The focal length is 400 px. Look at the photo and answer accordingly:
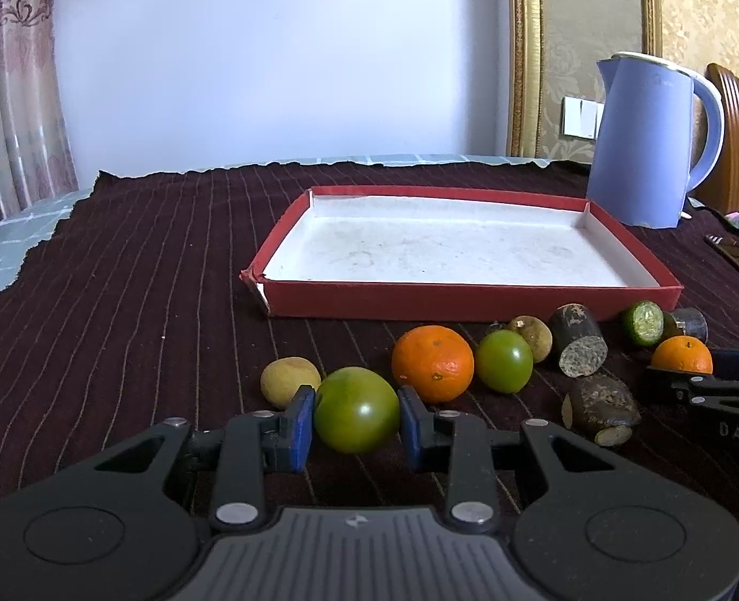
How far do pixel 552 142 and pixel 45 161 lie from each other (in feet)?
4.55

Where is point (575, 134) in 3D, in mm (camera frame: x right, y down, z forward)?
(479, -382, 783)

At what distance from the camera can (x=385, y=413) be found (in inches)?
5.26

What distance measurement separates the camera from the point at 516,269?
326 mm

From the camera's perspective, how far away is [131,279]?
0.32 metres

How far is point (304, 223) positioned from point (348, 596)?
0.37 metres

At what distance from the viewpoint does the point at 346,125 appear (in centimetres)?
90.3

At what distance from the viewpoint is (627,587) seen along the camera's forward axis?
0.04m

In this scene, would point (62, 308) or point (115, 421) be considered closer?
point (115, 421)

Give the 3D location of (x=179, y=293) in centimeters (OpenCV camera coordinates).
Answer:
(-15.2, -0.6, 29.8)

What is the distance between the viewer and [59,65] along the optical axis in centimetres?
74.8

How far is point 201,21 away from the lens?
0.74 metres

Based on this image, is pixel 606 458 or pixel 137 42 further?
pixel 137 42

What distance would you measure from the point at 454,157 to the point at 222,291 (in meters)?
0.56

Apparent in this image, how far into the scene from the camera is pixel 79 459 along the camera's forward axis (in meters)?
0.16

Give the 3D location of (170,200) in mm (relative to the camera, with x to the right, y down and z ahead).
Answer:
(-282, -142, 508)

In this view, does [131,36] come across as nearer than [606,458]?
No

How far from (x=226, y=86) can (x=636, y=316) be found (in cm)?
97.2

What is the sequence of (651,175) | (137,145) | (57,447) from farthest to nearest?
(137,145)
(651,175)
(57,447)

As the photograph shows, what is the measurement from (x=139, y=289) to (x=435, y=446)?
301mm

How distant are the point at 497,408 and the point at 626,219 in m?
0.40

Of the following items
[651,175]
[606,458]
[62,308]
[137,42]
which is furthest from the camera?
[137,42]

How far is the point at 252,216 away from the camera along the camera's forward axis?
1.443 ft
